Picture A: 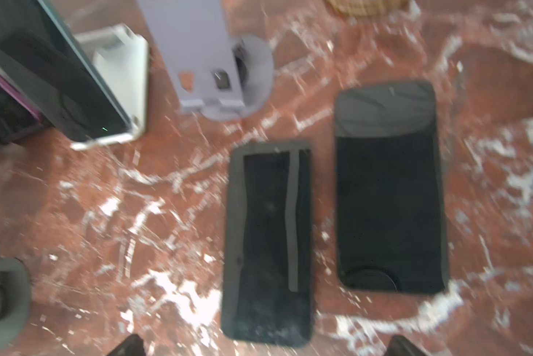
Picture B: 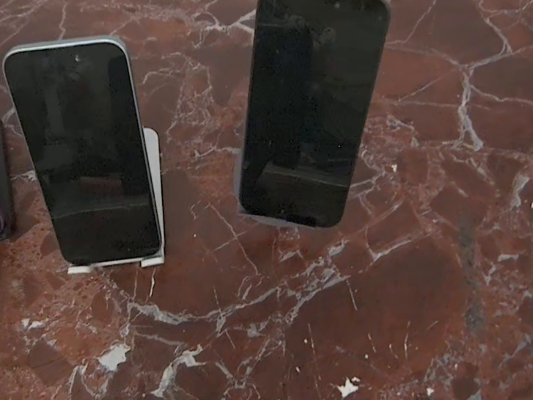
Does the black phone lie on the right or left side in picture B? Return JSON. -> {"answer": "left"}
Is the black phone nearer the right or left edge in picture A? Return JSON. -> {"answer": "right"}
